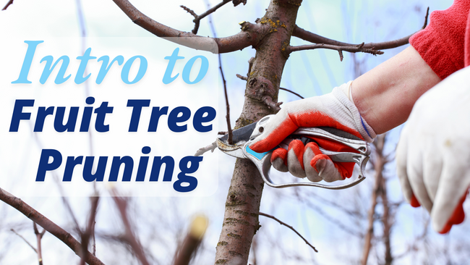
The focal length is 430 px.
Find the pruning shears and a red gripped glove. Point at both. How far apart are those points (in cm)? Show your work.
Pruning shears: at (304, 137), depth ≈ 58.0 cm
Red gripped glove: at (312, 118), depth ≈ 56.9 cm
Gap in the image plane ≈ 2.6 cm
Depth gap = 58.0 - 56.9 = 1.1 cm
Distance = sqrt(gap in the image plane^2 + depth gap^2) = sqrt(2.6^2 + 1.1^2) = 2.8 cm
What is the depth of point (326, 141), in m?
0.564
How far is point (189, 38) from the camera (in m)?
0.630
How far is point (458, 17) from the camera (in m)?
0.501
